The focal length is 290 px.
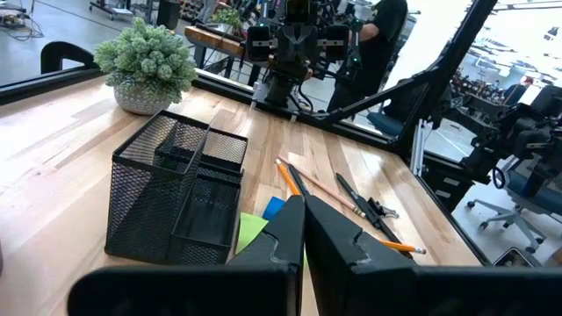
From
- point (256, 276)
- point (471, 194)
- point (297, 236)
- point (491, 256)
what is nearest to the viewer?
point (256, 276)

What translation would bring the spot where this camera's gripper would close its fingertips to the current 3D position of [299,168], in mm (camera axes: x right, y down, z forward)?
(18, -4, 396)

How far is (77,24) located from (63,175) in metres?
4.74

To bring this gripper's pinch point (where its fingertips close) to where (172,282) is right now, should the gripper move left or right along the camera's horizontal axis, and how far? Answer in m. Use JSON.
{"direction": "left", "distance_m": 0.023}

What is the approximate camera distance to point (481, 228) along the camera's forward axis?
2.60 m

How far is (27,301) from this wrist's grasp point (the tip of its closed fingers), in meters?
0.22

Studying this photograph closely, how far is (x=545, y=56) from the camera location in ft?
12.14

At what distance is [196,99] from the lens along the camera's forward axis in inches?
25.39

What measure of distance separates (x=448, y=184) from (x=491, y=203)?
279.5cm

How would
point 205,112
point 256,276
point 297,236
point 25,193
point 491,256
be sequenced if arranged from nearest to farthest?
point 256,276 < point 297,236 < point 25,193 < point 205,112 < point 491,256

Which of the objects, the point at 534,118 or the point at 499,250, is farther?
the point at 499,250

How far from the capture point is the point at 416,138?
726mm

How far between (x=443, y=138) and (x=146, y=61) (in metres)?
4.38

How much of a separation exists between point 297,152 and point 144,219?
37.3cm

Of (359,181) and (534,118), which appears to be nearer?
(359,181)

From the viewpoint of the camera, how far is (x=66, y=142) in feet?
1.18

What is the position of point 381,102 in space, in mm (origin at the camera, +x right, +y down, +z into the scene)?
(246, -145, 708)

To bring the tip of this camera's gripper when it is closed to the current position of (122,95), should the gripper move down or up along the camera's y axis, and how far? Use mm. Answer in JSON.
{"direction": "up", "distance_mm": 123}

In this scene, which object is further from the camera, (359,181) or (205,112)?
(205,112)

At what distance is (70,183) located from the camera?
30.3 cm

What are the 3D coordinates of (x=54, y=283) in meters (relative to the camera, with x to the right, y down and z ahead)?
(-0.172, 0.093, 0.212)

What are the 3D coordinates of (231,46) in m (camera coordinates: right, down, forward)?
(-0.303, -0.673, 1.668)

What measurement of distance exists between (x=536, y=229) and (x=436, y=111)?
9.649 feet

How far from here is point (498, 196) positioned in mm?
3152

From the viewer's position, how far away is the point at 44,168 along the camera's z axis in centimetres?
30.7

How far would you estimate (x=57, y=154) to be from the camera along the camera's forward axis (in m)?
0.34

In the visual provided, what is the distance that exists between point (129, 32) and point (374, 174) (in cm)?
51.7
